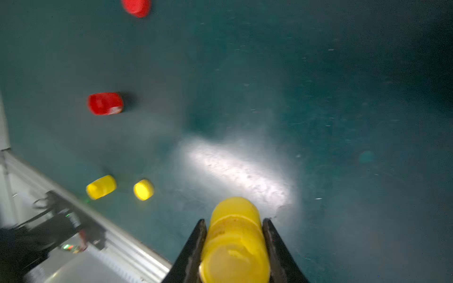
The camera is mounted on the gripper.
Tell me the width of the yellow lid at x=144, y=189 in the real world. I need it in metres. 0.03 m
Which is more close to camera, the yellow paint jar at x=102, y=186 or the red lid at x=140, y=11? The red lid
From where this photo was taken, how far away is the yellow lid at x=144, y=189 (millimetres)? 291 mm
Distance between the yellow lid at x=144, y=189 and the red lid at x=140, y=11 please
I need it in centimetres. 26 cm
